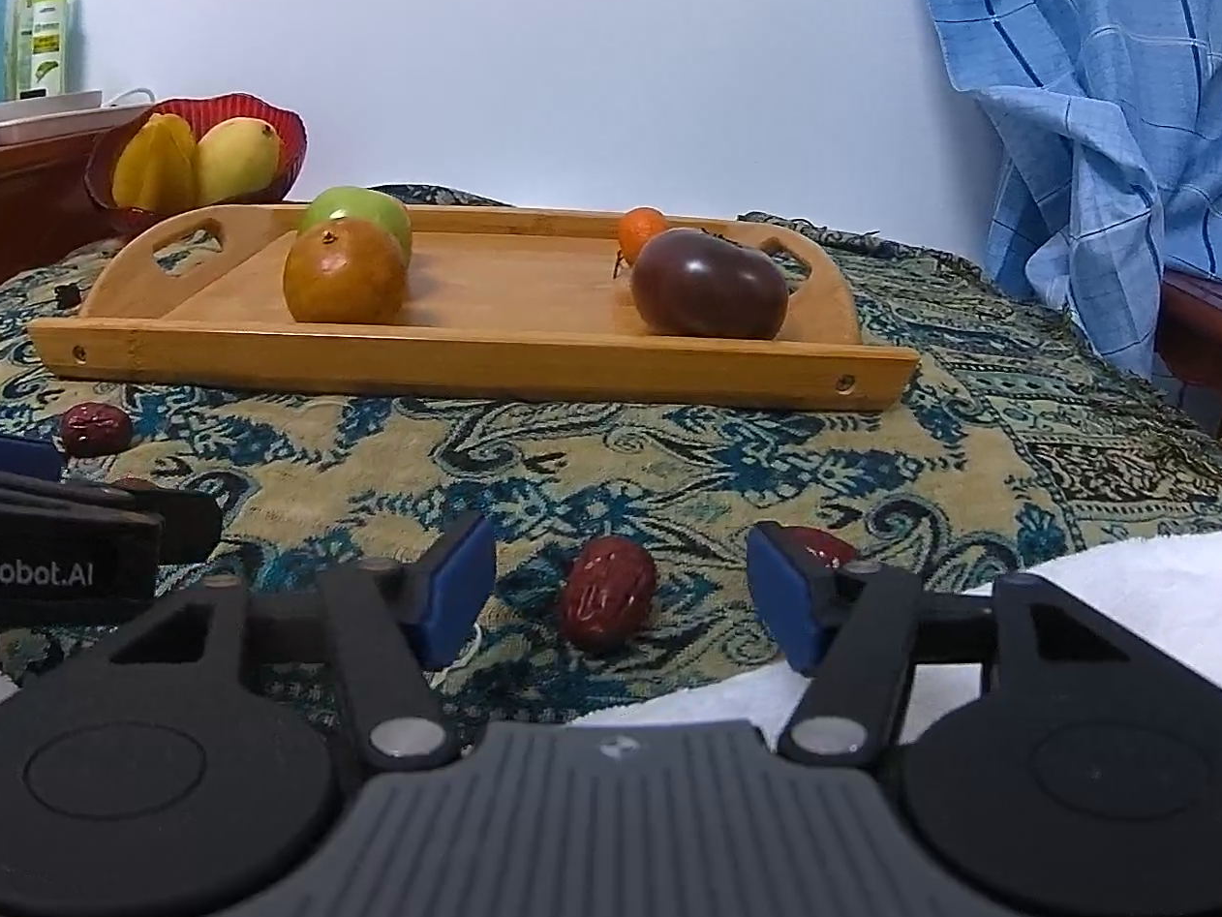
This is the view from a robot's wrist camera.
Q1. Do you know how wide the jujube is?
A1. Close to 2.2 cm.

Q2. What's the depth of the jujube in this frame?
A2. I'd say 17.1 cm.

